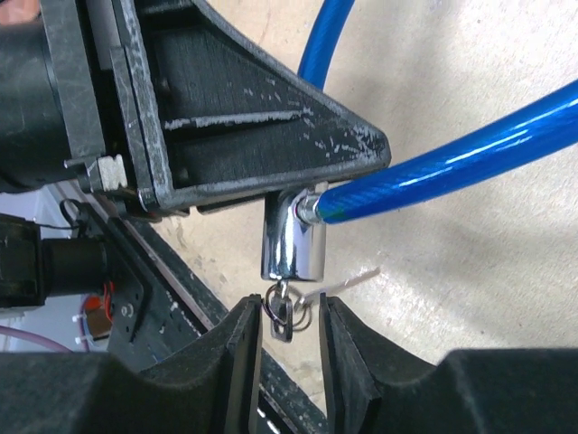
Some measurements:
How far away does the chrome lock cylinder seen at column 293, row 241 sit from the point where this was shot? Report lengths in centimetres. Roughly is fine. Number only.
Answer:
14
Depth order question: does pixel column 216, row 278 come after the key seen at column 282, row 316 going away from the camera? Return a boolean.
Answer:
true
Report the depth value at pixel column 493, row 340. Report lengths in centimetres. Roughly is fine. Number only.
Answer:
18
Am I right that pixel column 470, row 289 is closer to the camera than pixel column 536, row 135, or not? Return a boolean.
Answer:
false
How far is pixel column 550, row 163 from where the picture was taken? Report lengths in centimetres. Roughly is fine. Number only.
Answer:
16
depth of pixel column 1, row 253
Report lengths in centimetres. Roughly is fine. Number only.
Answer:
35
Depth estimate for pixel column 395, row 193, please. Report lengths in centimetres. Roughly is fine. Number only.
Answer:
10
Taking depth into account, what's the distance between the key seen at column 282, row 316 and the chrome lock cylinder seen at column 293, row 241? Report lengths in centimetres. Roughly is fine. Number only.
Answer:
3
